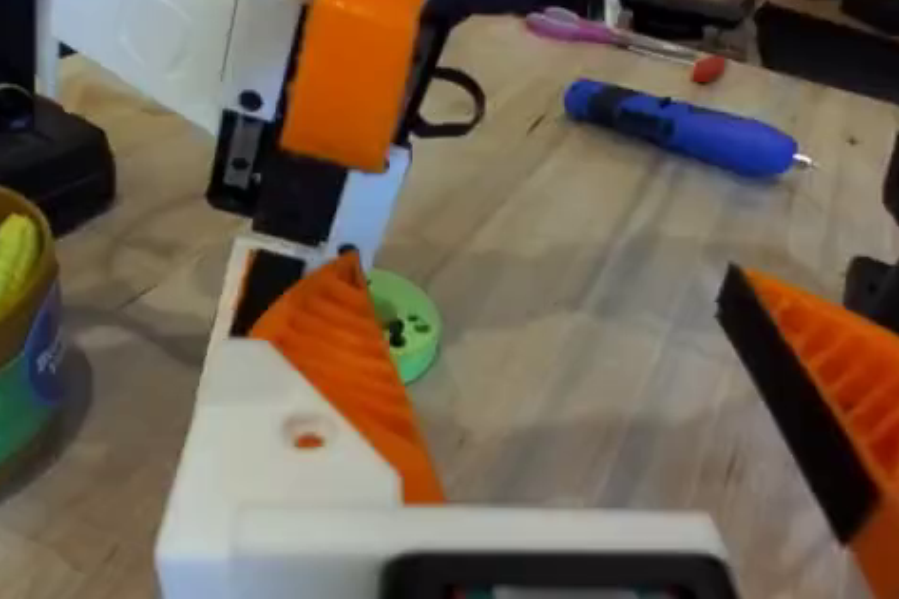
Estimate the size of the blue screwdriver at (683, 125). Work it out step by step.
Real size: about 22.8 cm
Endpoints: (569, 88), (808, 166)
Size in the image = sqrt((808 - 569)^2 + (166 - 88)^2) = 251 px
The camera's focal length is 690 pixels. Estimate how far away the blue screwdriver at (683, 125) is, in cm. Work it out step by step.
Distance = focal length * real size / size in the image = 690 * 22.8 / 251 = 62.7 cm
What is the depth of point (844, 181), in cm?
62.5
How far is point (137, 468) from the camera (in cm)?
32.3
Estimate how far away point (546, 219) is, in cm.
52.9
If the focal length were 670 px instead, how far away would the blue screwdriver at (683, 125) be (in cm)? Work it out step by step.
Distance = focal length * real size / size in the image = 670 * 22.8 / 251 = 60.9 cm
